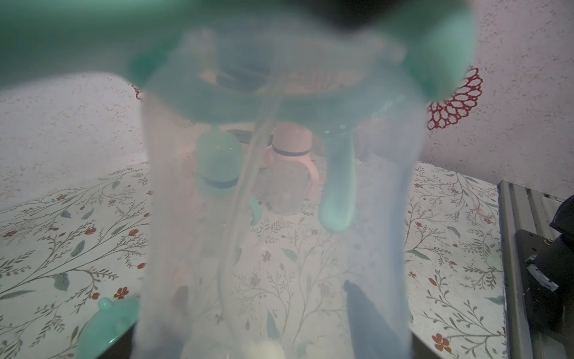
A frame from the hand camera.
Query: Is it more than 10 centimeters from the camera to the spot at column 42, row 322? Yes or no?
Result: Yes.
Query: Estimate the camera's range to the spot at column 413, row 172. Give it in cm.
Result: 51.4
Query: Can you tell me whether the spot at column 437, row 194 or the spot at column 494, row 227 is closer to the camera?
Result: spot at column 494, row 227
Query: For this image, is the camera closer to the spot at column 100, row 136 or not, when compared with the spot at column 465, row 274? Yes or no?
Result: No.
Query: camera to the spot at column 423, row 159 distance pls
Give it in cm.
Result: 60.6
